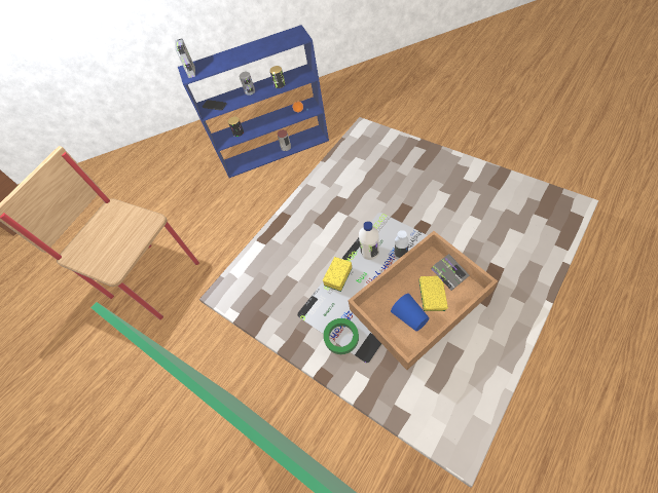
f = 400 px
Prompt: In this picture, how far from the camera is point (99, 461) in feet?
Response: 6.3

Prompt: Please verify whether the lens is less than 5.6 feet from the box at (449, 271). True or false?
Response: true

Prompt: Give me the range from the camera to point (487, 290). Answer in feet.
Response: 4.0

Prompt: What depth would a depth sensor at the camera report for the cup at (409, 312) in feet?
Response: 3.9

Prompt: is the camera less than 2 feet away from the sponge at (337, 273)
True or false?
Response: false

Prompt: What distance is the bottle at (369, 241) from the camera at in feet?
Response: 4.3

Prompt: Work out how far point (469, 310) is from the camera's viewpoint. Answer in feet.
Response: 4.0

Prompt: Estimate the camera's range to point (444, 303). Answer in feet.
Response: 4.0

